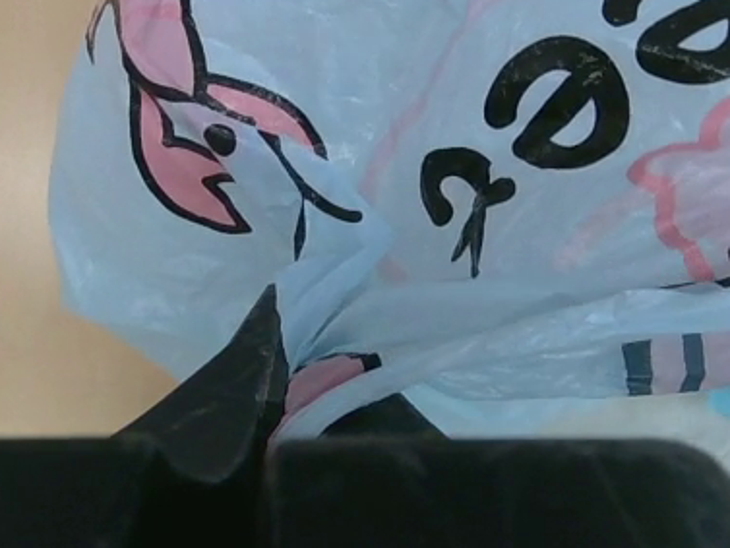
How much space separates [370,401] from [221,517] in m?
0.045

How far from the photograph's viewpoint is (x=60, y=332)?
0.256 metres

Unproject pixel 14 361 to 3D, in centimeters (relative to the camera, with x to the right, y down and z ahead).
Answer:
(-12.1, 3.0, 25.3)

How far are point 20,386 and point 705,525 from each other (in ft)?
0.851

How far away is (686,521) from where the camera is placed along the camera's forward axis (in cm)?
3.2

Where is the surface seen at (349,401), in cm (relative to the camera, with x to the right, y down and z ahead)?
(-0.2, 1.5, 8.8)

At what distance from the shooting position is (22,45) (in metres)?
0.251

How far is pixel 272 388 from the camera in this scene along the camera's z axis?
0.093 m

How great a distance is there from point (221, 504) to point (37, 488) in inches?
0.54

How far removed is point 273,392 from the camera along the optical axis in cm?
9.1

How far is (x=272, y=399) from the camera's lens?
89 mm

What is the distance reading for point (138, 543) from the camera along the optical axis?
0.037 m

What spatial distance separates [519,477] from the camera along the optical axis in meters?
0.033

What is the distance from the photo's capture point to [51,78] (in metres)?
0.254

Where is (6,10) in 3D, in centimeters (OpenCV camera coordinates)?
(-12.7, -9.2, 25.0)
